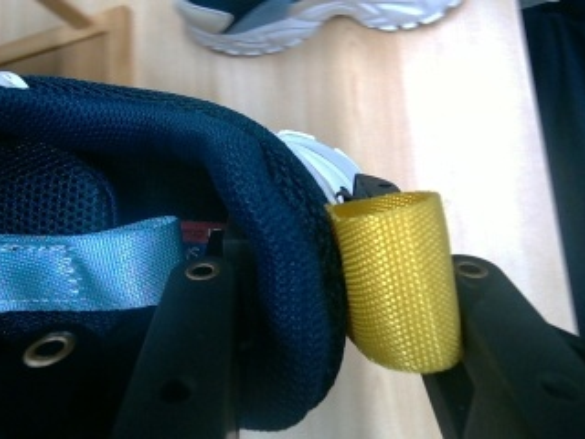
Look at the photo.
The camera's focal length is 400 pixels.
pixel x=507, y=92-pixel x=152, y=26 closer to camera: Pixel x=507, y=92.
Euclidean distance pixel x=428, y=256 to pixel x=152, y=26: 378 mm.
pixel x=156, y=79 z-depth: 355 mm.
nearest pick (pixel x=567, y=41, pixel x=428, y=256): Pixel x=428, y=256.
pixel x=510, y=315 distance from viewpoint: 68 mm.
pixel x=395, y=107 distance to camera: 297 mm.
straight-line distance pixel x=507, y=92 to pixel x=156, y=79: 286 mm.
